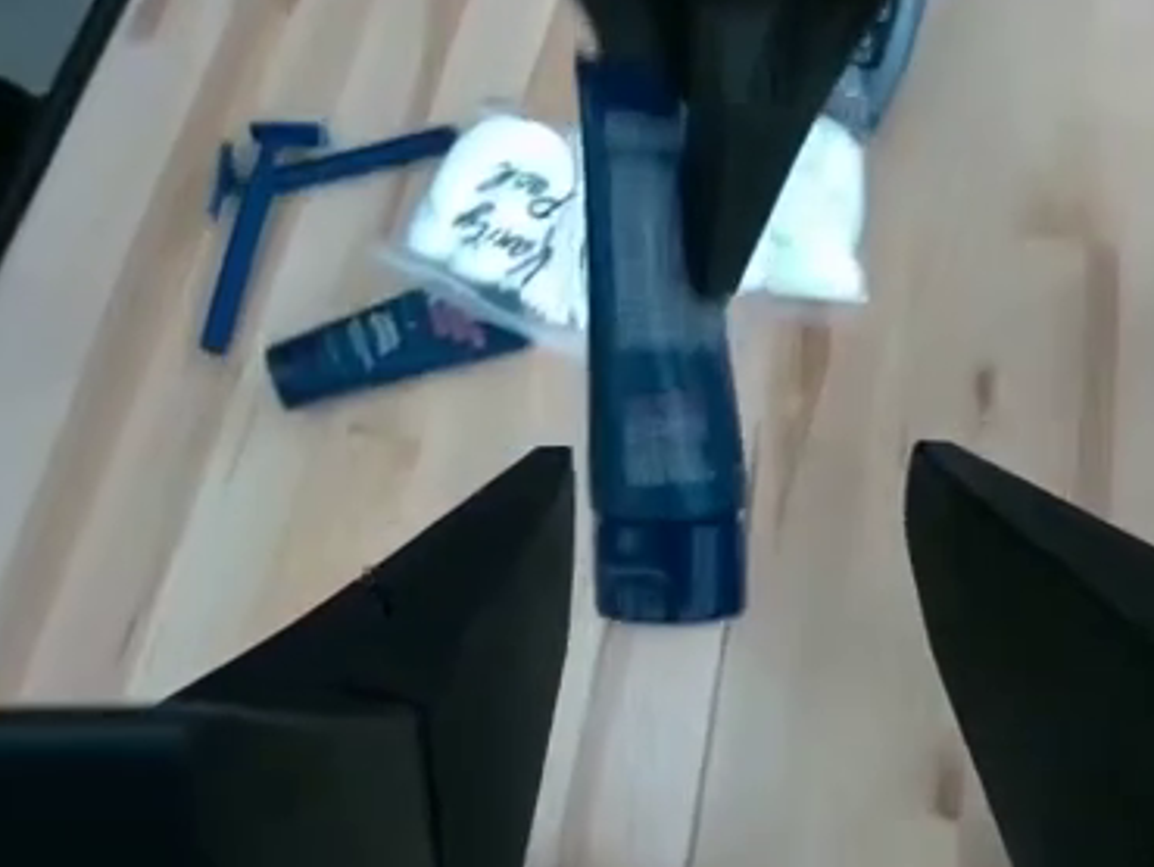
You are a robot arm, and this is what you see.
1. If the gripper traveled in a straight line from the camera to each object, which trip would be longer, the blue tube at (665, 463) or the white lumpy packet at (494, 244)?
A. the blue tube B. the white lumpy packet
B
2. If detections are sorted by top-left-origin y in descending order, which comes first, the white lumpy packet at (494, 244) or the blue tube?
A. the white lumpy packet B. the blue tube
B
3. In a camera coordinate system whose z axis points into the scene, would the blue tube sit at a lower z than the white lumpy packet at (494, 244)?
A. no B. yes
B
